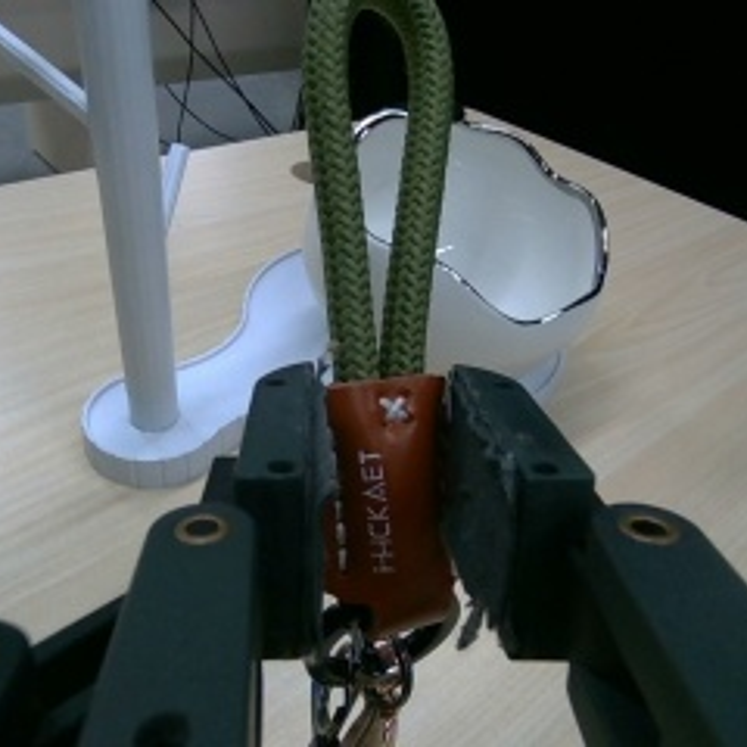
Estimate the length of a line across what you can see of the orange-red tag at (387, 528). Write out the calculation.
Actual span ≈ 3.4 cm
Edges: (380, 380), (392, 631)
Apparent span = √((392 - 380)² + (631 - 380)²) = 251 px
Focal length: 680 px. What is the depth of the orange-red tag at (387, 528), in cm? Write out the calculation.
Distance = focal length × actual span / apparent span = 680 × 3.4 / 251 = 9.2 cm
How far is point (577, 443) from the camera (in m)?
0.325
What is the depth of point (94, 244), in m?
0.413
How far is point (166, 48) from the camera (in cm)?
153.7
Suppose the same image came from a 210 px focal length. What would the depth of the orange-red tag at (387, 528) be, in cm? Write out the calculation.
Distance = focal length × actual span / apparent span = 210 × 3.4 / 251 = 2.8 cm
